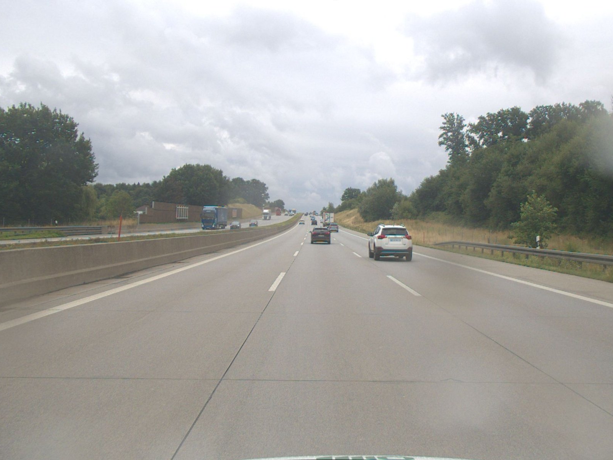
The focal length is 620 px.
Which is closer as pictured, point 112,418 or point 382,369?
point 112,418

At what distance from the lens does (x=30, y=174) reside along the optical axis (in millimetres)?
70598

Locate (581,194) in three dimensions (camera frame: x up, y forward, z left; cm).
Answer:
(342, 6249, -2830)

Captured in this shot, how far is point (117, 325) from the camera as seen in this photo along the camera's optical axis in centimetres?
955

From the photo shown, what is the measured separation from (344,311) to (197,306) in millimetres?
2836

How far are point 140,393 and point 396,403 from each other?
2348 mm

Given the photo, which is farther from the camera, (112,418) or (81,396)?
(81,396)

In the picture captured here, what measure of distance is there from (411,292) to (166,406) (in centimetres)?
1010

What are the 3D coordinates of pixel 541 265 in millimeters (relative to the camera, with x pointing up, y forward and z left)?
(-1402, 25300, -9736)

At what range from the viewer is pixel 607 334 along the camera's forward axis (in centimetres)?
907

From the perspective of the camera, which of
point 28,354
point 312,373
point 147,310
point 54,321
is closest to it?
point 312,373

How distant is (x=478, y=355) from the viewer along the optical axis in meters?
7.49

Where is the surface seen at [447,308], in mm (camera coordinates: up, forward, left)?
(-1447, 11864, -2728)

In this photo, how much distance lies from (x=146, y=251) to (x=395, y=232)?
1103 centimetres

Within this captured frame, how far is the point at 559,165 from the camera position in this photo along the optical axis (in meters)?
63.2

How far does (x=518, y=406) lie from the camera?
5419 millimetres

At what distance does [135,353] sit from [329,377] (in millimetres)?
2528

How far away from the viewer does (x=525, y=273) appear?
21309 mm

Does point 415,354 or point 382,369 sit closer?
point 382,369

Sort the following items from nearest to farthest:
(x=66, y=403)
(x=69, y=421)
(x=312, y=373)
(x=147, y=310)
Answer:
(x=69, y=421), (x=66, y=403), (x=312, y=373), (x=147, y=310)

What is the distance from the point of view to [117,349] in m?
7.67

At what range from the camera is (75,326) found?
375 inches

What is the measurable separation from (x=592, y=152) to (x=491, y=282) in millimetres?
45331
